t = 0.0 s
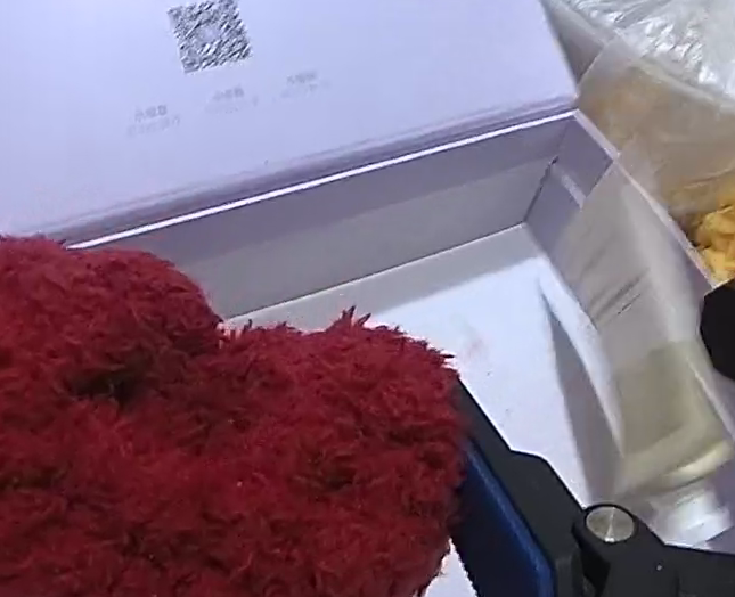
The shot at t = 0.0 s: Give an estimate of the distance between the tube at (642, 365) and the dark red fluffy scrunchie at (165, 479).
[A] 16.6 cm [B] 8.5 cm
A
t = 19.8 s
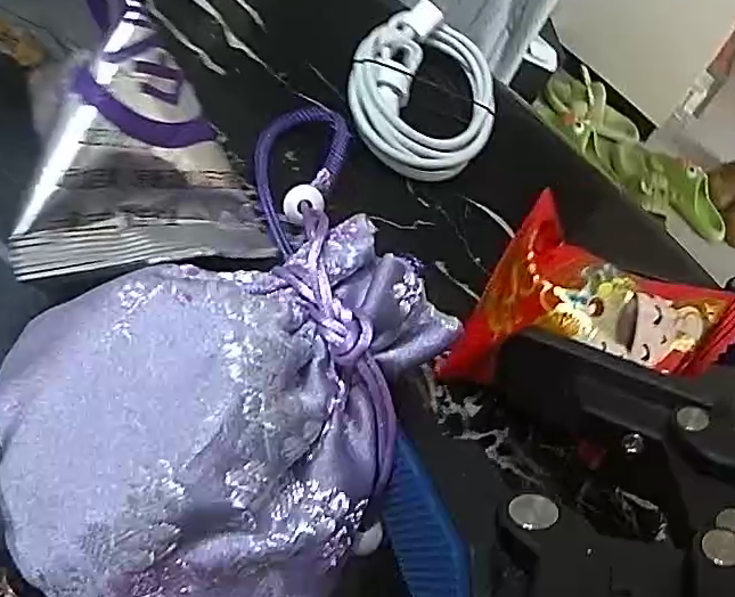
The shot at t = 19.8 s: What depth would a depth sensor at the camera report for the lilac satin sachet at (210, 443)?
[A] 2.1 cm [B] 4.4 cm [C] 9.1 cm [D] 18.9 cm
C
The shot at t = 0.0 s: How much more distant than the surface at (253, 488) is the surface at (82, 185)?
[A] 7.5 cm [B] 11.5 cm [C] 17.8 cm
A
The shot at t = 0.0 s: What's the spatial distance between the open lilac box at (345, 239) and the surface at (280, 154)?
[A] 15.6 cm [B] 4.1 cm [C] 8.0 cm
B
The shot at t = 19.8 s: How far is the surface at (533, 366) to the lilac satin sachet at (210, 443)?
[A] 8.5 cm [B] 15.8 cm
A
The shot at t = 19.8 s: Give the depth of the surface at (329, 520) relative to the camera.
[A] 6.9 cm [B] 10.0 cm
B
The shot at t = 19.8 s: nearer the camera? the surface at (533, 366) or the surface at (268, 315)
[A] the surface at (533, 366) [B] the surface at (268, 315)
B
